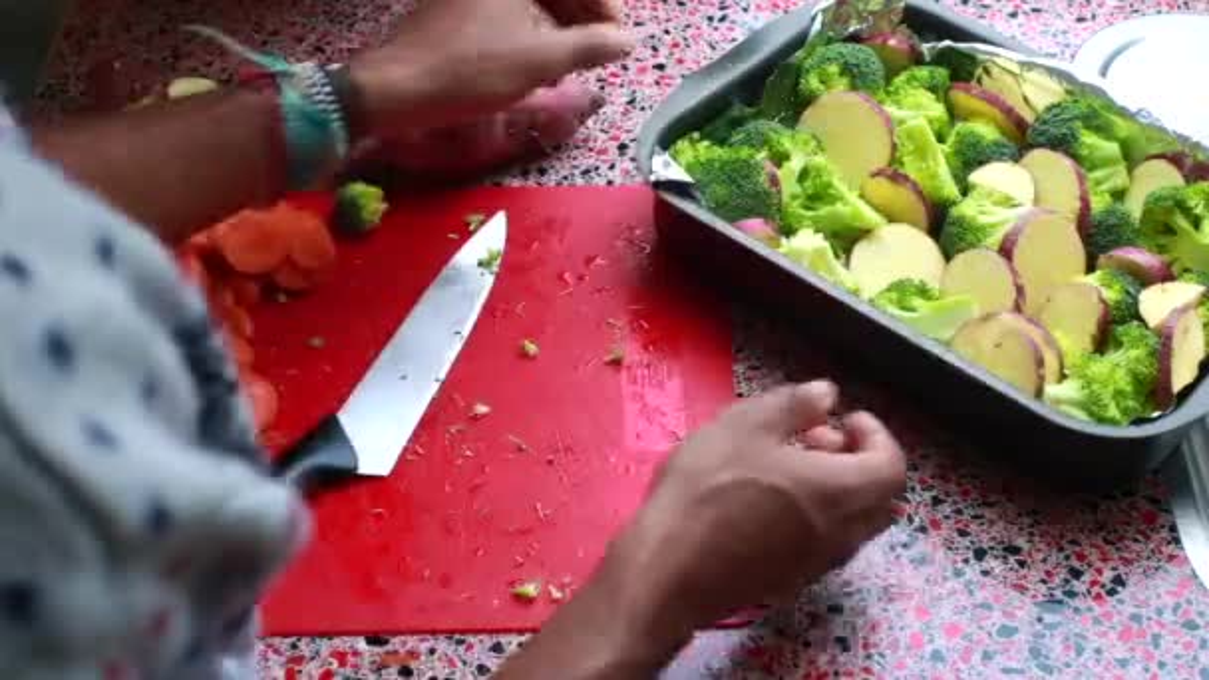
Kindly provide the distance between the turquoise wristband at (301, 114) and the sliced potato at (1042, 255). 0.48 m.
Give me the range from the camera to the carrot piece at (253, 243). 1.31 m.
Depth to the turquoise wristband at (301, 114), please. 1.16 m.
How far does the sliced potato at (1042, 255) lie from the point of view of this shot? 1.30 m.
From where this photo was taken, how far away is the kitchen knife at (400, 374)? 1.27 m.
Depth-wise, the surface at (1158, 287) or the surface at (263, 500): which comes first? The surface at (263, 500).
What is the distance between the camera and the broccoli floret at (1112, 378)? 1.21 m.
